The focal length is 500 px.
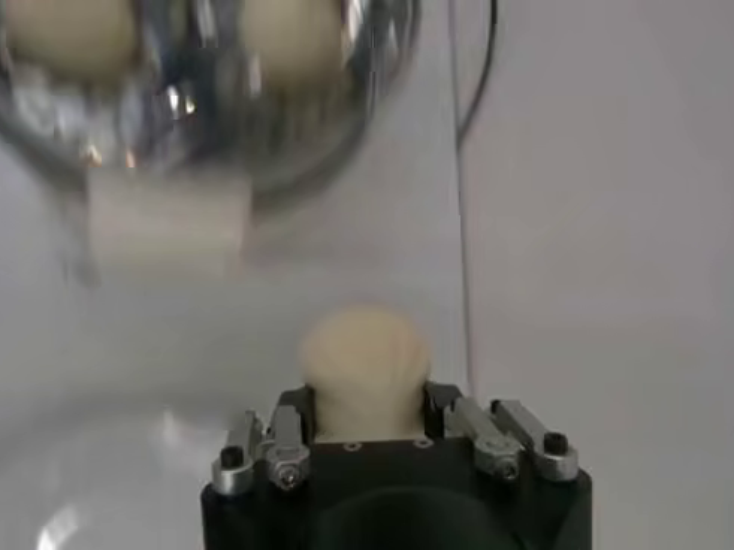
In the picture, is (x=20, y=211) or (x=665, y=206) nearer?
(x=20, y=211)

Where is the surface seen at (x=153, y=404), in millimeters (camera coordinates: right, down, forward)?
(-187, 113, 423)

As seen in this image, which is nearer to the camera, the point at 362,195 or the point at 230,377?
the point at 230,377

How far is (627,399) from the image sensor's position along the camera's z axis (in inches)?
21.84

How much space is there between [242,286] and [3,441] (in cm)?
23.0

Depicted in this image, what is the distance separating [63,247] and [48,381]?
11.7 centimetres

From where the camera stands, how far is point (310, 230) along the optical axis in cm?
51.7

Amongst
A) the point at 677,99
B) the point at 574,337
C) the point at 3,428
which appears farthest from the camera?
the point at 677,99

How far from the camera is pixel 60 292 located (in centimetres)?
41.8

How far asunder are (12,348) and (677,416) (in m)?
0.672

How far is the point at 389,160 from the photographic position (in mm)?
573

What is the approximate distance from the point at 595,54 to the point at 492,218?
0.890ft

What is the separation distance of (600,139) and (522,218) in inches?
6.16

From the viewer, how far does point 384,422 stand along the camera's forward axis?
0.728 ft

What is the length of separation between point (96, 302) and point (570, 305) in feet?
1.567

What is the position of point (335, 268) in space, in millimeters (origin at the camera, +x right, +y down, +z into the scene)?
(-33, -7, 517)

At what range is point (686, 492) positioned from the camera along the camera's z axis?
1.802 ft

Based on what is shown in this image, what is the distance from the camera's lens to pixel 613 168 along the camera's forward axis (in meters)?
0.606

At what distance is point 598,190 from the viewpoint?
1.940 ft

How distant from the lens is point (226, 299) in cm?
46.9

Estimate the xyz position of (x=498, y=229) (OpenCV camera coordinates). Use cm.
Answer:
(14.2, -4.9, 54.6)

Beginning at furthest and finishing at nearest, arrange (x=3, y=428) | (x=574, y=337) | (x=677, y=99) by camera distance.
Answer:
(x=677, y=99), (x=574, y=337), (x=3, y=428)
